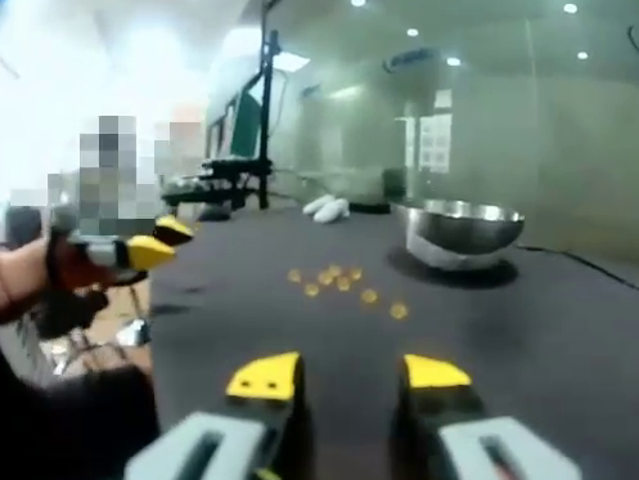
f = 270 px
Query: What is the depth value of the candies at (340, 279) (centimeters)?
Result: 33.7 centimeters
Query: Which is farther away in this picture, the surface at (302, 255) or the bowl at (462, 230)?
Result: the surface at (302, 255)
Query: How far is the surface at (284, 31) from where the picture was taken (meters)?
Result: 1.403 meters
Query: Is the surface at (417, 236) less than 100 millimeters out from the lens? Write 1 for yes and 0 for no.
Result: 0
